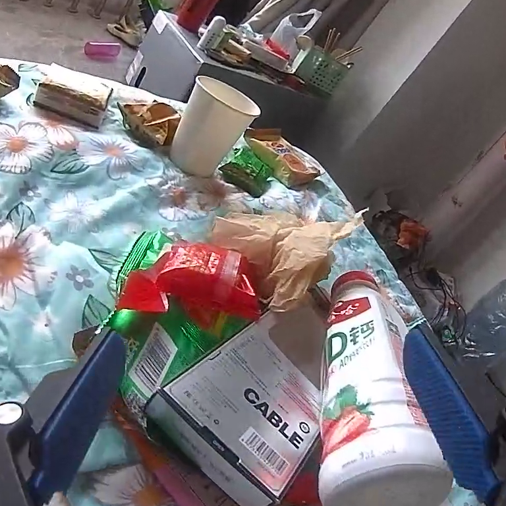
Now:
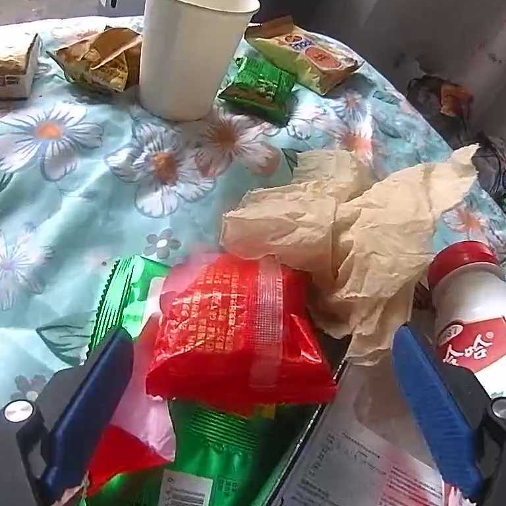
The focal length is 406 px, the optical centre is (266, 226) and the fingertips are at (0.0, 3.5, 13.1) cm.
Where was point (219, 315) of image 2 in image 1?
[203, 258]
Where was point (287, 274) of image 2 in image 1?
[244, 259]
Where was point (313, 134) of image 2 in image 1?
[276, 207]
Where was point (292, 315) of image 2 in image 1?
[243, 275]
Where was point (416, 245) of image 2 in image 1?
[318, 247]
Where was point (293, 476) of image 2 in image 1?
[228, 344]
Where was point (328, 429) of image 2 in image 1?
[252, 333]
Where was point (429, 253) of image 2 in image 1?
[325, 253]
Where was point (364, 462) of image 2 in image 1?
[270, 358]
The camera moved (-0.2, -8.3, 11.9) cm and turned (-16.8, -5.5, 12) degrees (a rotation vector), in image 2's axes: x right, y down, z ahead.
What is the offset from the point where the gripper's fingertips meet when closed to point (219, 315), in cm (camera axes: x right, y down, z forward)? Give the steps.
Match in image 1: (203, 258)
Lens distortion: small
Corrected for the turn = (203, 258) rotated by (16.8, 5.5, -12) degrees = (237, 147)
Parallax in y = 147 - 315 = -168 px
Pixels from centre = 147 - 226 = -79 px
Depth = (focal length * move down - pixels from centre * move ahead) / parallax = (406 * (-8.3) - (-79) * 11.9) / (-168) = (-3369.8 - (-940.1)) / (-168) = -2429.7 / (-168) = 14.5 cm
Right of the camera = (x - centre x) * depth / focal length = (219 - 266) * 14.5 / 406 = -1.7 cm
Down from the camera = (y - centre y) * depth / focal length = (315 - 226) * 14.5 / 406 = 3.2 cm
Offset = (right, down, depth) - fingertips = (-1.7, 3.2, 14.5) - (0.0, 3.5, 13.1) = (-1.7, -0.3, 1.4) cm
Between the fingers? maybe
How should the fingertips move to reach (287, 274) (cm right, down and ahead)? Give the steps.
Match in image 1: (244, 259)
Lens distortion: small
Corrected for the turn = (244, 259) rotated by (16.8, 5.5, -12) degrees = (278, 139)
Parallax in y = 139 - 274 = -135 px
Pixels from centre = 139 - 226 = -87 px
Depth = (focal length * move down - pixels from centre * move ahead) / parallax = (406 * (-8.3) - (-87) * 11.9) / (-135) = (-3369.8 - (-1035.3)) / (-135) = -2334.5 / (-135) = 17.3 cm
Right of the camera = (x - centre x) * depth / focal length = (287 - 266) * 17.3 / 406 = 0.9 cm
Down from the camera = (y - centre y) * depth / focal length = (274 - 226) * 17.3 / 406 = 2.0 cm
Offset = (right, down, depth) - fingertips = (0.9, 2.0, 17.3) - (0.0, 3.5, 13.1) = (0.9, -1.5, 4.2) cm
Between the fingers? no
